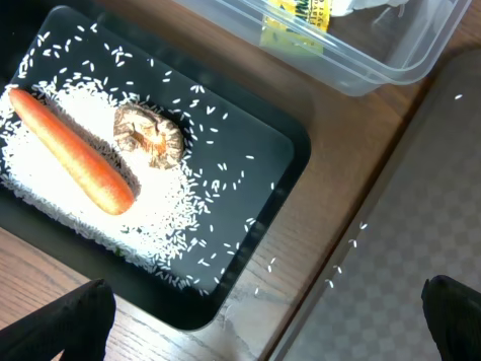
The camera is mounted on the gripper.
Compute the lateral displacement of the black tray at (14, 16) from the center of the fingertips.
Options: right by 210 millimeters | left by 210 millimeters
left by 210 millimeters
Report the black tray at (14, 16)'s offset above or below the gripper's aim line in the gripper's own frame.
Options: down by 74 millimeters | up by 74 millimeters
up by 74 millimeters
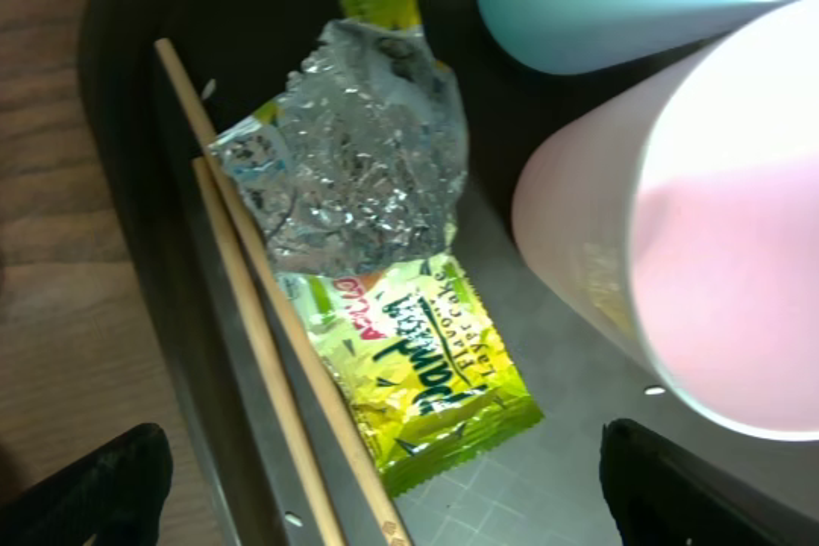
Compute the lateral displacement of the pink cup at (757, 317) from the center of the fingertips.
Options: left by 83 millimeters | right by 83 millimeters
right by 83 millimeters
Report the pink cup at (757, 317)'s offset above or below the gripper's aim line in the gripper's own frame.
Up by 16 millimeters
